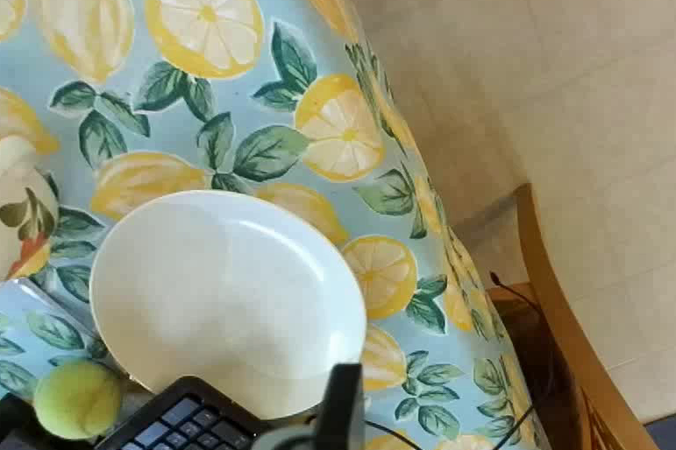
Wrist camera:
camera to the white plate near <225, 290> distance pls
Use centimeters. 53.1 cm
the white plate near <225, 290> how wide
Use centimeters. 21.8 cm
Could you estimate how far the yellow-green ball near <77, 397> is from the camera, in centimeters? 51.9 cm
